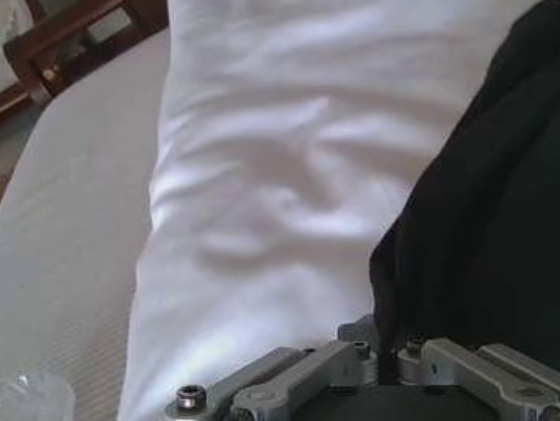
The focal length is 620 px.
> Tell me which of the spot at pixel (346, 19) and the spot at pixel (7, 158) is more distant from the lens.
the spot at pixel (7, 158)
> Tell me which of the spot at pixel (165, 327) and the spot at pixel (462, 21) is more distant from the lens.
the spot at pixel (462, 21)
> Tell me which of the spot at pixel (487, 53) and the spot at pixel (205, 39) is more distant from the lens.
the spot at pixel (205, 39)
